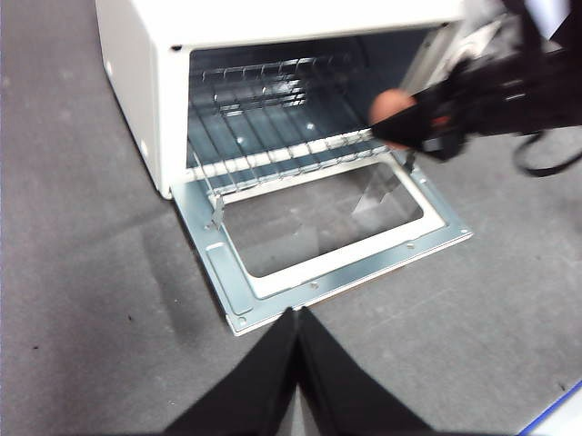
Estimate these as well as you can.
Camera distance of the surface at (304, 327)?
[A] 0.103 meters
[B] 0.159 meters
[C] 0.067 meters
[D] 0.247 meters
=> [A]
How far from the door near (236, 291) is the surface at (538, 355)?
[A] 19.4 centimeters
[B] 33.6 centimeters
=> [B]
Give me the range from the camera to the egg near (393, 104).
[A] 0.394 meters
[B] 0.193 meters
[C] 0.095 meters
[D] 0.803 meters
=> [A]
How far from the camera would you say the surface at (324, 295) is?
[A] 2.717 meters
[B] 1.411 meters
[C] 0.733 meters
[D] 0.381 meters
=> [D]
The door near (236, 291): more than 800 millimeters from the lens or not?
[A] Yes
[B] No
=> [B]
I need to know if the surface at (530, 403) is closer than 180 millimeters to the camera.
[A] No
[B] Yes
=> [A]
